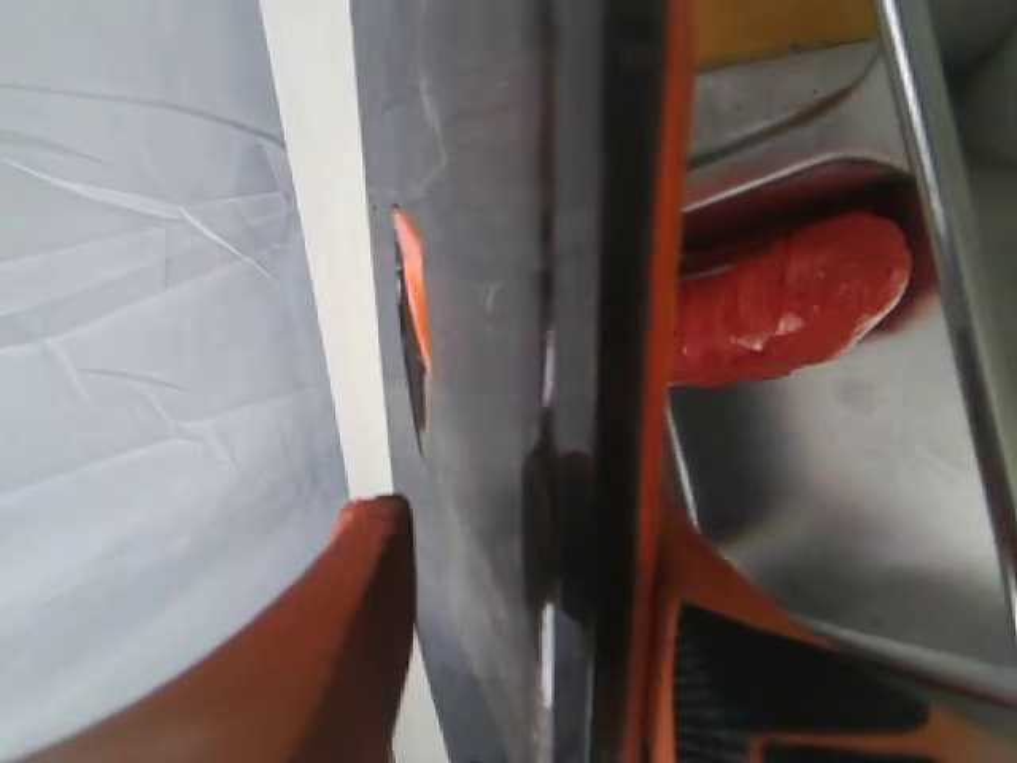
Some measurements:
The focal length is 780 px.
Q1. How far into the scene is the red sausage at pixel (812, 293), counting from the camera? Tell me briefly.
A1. 6.4 in, roughly.

